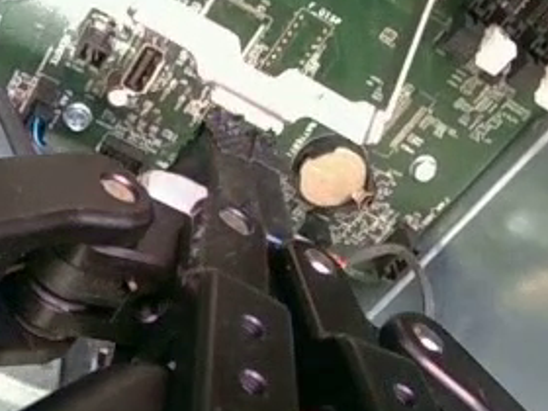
Between the spot at (63, 161) and the spot at (267, 184), the lens is nearest to the spot at (63, 161).
In the real scene, the spot at (267, 184) and the spot at (525, 319) are separated by 8.9 cm, point to point.
Relative to the camera, the spot at (523, 177) sits at a depth of 22.7 cm.
In the real scene, the spot at (63, 161) and the spot at (233, 6) are separated by 9.9 cm, point to point.
Looking at the spot at (488, 304) and the spot at (96, 182), the one further back is the spot at (488, 304).
From the viewpoint of this photo, the spot at (525, 319) is 20.2 cm away.
